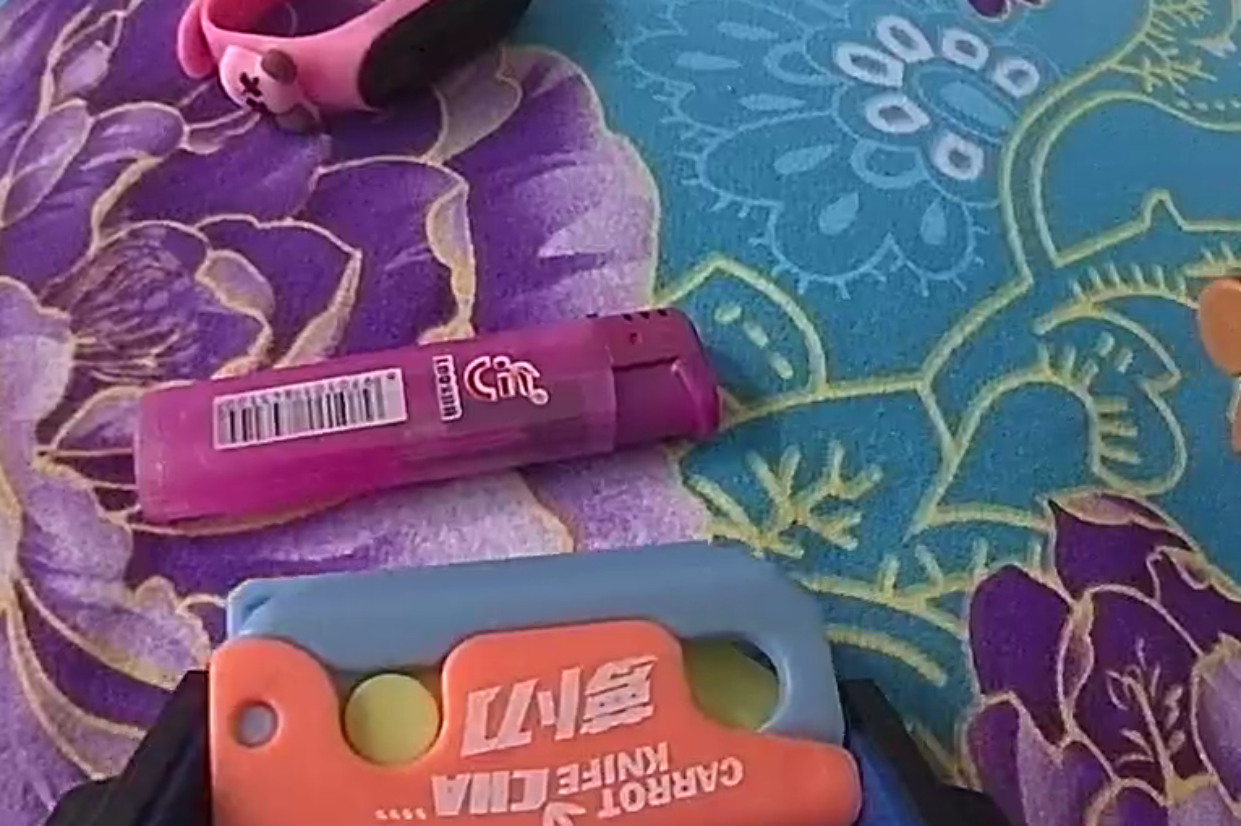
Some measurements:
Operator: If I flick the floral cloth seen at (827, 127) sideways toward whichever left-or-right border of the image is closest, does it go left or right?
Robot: Right.
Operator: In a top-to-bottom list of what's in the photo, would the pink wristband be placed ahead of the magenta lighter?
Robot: Yes.
